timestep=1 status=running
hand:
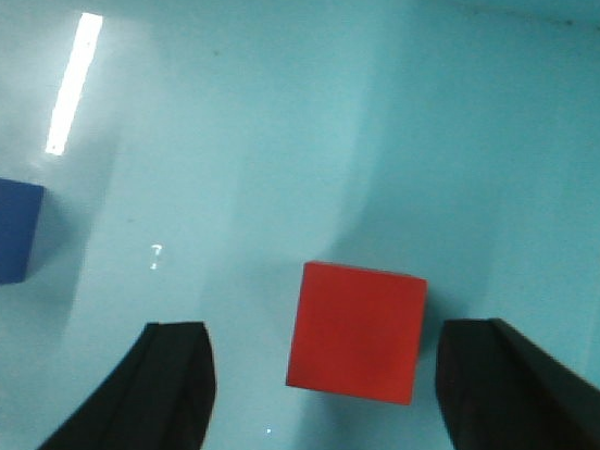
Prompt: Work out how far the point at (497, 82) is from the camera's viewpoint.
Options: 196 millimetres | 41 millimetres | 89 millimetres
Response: 196 millimetres

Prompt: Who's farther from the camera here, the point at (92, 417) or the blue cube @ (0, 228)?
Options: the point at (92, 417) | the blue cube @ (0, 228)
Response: the blue cube @ (0, 228)

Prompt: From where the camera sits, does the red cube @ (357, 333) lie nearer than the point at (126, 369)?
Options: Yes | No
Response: No

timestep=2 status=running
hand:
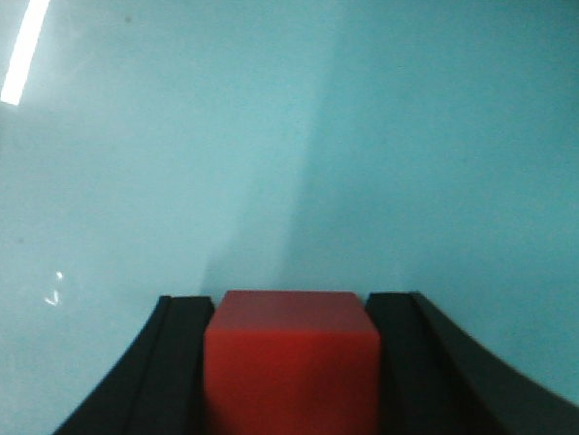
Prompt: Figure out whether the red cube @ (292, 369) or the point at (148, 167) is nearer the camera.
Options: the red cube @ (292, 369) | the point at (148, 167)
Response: the red cube @ (292, 369)

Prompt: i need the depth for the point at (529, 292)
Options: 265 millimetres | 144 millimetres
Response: 144 millimetres

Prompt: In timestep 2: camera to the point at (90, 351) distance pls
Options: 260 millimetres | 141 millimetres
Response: 141 millimetres

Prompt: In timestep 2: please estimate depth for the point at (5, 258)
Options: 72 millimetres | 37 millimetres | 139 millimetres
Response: 139 millimetres

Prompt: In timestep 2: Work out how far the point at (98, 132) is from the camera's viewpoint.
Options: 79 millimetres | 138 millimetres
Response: 138 millimetres

